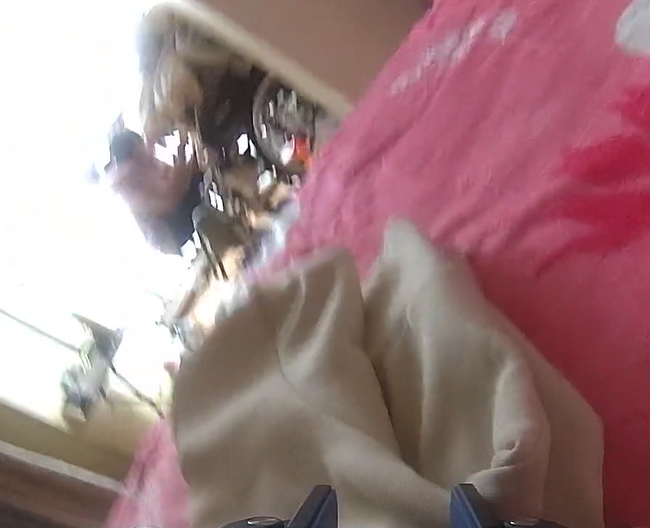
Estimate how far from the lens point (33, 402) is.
193.1 centimetres, roughly.
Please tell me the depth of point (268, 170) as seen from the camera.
Approximately 215.9 centimetres.
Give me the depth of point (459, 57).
Roughly 47.6 centimetres.
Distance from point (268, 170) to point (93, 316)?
Looks like 95.5 centimetres.
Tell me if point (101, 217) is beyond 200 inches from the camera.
no
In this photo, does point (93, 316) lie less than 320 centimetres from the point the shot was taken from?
yes
